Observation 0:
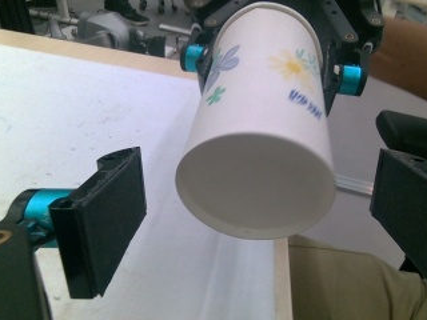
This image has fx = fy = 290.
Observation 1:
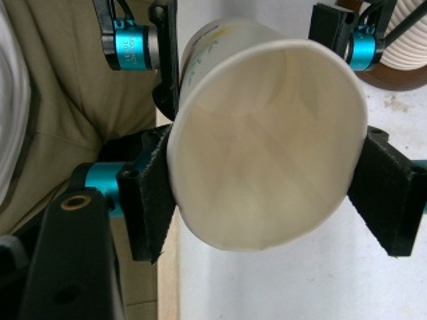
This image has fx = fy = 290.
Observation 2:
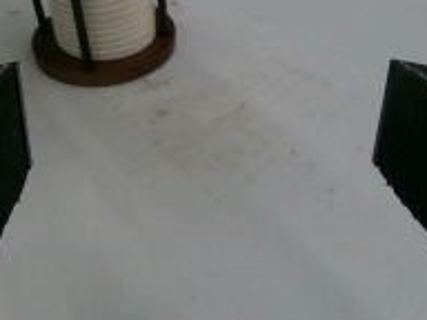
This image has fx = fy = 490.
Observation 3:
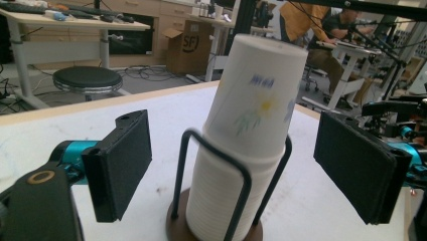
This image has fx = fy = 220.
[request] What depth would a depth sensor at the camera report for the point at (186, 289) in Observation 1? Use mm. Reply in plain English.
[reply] That's 209 millimeters.
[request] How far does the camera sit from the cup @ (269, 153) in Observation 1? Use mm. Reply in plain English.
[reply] The cup @ (269, 153) in Observation 1 sits about 121 millimeters away.
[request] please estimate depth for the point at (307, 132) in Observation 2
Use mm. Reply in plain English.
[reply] Roughly 294 millimeters from the viewpoint.
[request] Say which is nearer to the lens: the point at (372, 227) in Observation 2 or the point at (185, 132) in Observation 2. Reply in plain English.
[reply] The point at (372, 227) in Observation 2 is closer to the camera.
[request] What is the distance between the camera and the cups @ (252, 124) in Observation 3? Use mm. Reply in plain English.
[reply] The cups @ (252, 124) in Observation 3 sits about 157 millimeters away.
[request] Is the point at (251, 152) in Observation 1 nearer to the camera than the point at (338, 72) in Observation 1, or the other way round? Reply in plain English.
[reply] The point at (338, 72) in Observation 1 is in front.
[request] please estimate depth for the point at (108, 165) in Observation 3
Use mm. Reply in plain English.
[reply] Roughly 65 millimeters from the viewpoint.
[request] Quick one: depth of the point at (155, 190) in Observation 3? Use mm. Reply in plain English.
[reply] The depth is 279 millimeters.
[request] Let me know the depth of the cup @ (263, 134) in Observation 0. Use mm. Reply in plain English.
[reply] 85 millimeters or so.
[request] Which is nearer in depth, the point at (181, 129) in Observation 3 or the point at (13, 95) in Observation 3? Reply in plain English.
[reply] Going with the point at (181, 129) in Observation 3.
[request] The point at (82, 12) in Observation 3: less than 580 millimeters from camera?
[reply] no
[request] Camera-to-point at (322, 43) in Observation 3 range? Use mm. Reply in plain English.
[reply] I'd estimate 2673 millimeters.
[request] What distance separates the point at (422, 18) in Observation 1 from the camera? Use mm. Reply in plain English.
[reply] About 165 millimeters.
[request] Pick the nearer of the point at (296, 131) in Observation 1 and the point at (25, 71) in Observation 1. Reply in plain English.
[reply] the point at (296, 131) in Observation 1
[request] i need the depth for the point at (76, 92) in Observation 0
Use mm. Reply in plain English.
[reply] The depth is 418 millimeters.
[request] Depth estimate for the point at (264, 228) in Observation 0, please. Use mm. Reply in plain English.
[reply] Approximately 112 millimeters.
